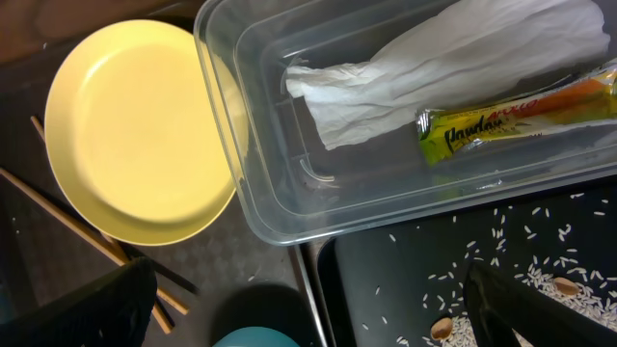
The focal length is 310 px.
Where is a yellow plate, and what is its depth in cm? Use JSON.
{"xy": [138, 159], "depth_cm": 28.0}
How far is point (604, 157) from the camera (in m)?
0.216
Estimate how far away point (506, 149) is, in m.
0.228
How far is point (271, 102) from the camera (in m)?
0.250
